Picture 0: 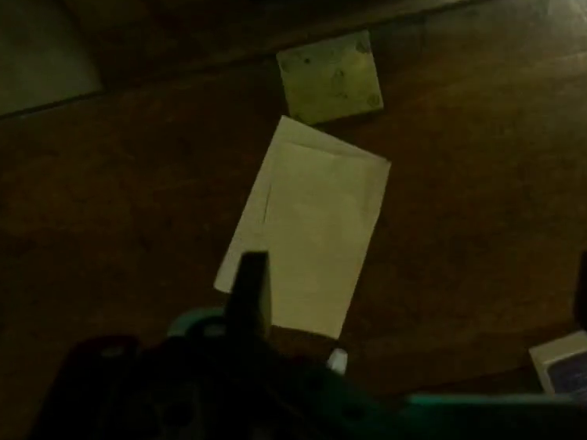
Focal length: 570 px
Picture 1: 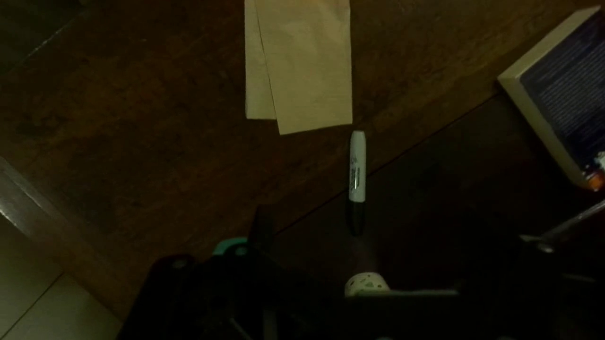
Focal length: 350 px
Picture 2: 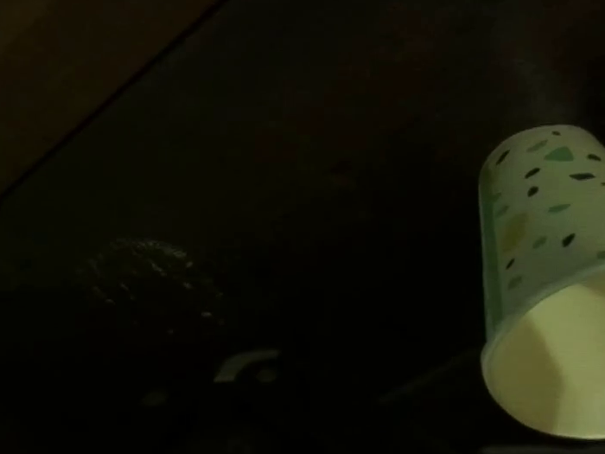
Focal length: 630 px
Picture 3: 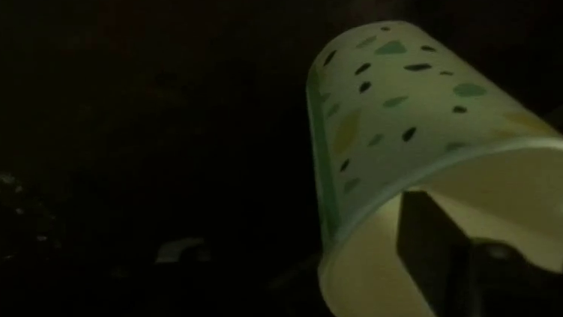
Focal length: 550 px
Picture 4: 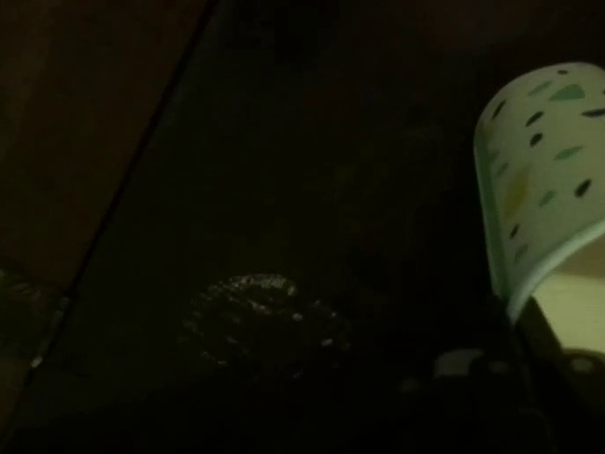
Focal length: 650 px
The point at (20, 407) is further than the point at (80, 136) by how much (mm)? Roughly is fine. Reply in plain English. With the point at (80, 136) set to zero depth, the point at (20, 407) sits at 61 millimetres.
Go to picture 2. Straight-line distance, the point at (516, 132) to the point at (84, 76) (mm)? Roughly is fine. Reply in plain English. Taking depth into account, the point at (516, 132) and the point at (84, 76) are 181 millimetres apart.
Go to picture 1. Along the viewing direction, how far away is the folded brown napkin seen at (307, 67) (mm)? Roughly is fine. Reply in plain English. The folded brown napkin seen at (307, 67) sits 379 millimetres from the camera.
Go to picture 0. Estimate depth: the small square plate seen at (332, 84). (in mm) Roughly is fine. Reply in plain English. The distance between the lens and the small square plate seen at (332, 84) is 460 millimetres.
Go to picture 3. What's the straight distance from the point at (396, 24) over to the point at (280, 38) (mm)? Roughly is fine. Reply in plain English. The real-world distance between the point at (396, 24) and the point at (280, 38) is approximately 47 millimetres.
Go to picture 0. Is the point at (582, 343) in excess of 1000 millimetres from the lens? no
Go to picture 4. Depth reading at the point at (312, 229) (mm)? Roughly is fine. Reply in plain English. From the lens, the point at (312, 229) is about 274 millimetres away.
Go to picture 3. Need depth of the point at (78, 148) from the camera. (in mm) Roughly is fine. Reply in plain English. The depth of the point at (78, 148) is 249 millimetres.
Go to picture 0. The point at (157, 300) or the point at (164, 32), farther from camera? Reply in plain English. Given the point at (157, 300) and the point at (164, 32), the farther one from the lens is the point at (164, 32).
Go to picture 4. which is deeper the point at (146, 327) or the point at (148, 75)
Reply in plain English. Of the point at (146, 327) and the point at (148, 75), the more distant from the viewpoint is the point at (146, 327).
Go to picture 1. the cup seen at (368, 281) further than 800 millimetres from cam no
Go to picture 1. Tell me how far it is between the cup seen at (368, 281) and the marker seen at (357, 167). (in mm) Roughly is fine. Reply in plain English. The vector from the cup seen at (368, 281) to the marker seen at (357, 167) has a length of 161 millimetres.
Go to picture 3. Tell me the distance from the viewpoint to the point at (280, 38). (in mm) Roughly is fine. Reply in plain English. The range from the camera to the point at (280, 38) is 232 millimetres.
